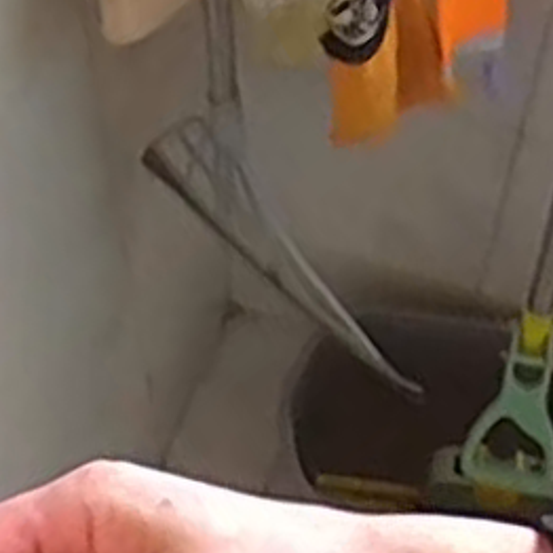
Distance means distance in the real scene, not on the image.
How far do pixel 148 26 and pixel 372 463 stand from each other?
0.719 metres

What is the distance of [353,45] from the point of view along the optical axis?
0.794 metres

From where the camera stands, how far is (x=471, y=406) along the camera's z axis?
1.300 metres

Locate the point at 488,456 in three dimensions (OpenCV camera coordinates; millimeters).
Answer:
(202, 171, 1233)

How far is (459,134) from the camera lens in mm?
1150

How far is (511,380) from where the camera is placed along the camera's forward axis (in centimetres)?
112.8

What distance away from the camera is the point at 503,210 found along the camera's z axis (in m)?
1.210

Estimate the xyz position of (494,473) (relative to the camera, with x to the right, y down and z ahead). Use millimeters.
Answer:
(204, 184, 1214)

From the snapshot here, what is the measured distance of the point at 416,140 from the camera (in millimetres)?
1180

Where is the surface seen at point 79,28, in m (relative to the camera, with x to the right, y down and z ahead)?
(-0.125, -0.157, 0.815)

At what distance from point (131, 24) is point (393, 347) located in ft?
2.081

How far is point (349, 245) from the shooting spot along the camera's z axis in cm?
133.1

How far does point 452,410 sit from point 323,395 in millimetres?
132

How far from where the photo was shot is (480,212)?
1.227 meters

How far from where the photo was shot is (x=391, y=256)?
1326mm
